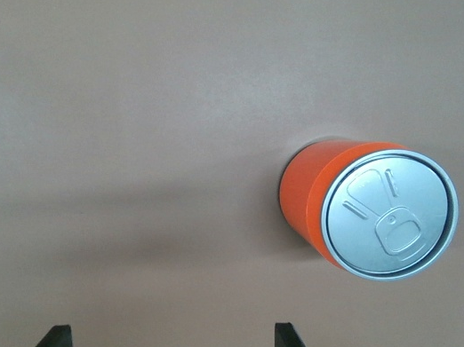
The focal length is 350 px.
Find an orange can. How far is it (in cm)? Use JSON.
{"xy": [373, 204], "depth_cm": 41.3}
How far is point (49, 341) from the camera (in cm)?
13.9
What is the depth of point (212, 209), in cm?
62.7
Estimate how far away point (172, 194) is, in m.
0.62
